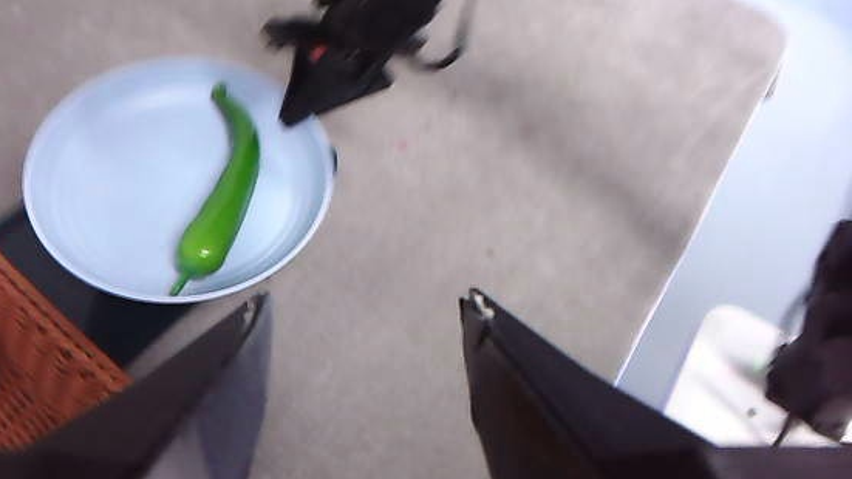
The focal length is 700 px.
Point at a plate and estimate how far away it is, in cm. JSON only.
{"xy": [112, 163], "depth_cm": 59.1}
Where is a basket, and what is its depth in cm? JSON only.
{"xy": [0, 342], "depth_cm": 46.6}
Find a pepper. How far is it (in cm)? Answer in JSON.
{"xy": [221, 198], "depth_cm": 55.9}
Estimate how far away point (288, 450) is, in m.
0.46
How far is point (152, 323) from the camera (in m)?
0.50
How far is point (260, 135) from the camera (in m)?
0.62
